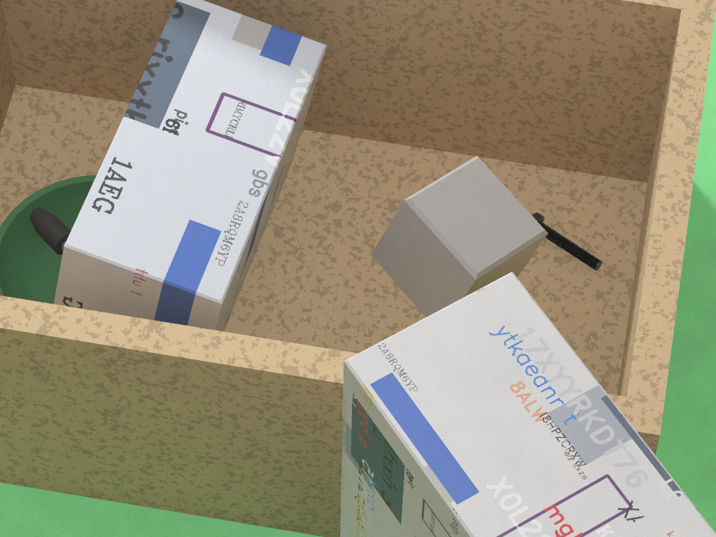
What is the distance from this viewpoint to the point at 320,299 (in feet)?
3.402

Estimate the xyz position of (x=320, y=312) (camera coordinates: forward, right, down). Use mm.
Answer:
(1033, -15, 18)

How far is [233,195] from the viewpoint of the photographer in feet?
3.101

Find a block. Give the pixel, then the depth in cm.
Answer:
[457,238], 92.6 cm

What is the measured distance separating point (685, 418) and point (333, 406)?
183mm

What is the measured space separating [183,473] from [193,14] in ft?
0.587

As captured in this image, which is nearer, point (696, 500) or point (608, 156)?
point (696, 500)

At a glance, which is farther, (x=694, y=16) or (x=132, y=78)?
(x=132, y=78)

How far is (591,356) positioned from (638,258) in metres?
0.044

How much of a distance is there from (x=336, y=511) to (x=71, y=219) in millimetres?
178

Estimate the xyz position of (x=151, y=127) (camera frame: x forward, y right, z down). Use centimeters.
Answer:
(95.5, -7.8, -5.3)

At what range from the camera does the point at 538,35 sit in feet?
3.284

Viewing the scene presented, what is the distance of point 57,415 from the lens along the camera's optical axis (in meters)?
0.938

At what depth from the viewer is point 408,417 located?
75.2 centimetres

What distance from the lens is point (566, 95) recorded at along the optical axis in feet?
3.379

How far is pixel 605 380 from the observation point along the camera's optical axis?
1.018 meters

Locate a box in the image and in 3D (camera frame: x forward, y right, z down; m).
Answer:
(192,171), at (0.948, -0.062, -0.036)

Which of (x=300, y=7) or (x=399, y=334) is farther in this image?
(x=300, y=7)

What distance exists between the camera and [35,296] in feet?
3.378
